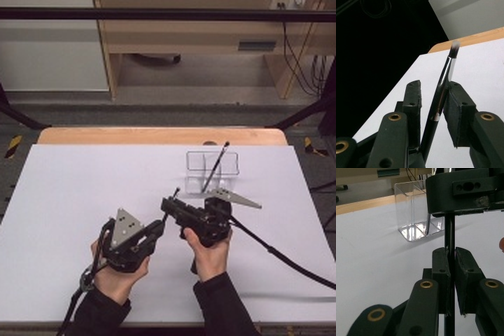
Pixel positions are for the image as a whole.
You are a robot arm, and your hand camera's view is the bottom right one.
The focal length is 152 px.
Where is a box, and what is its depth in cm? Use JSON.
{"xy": [409, 206], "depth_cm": 26.7}
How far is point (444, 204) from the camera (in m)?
0.078
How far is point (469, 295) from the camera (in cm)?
7.5
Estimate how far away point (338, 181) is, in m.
1.206
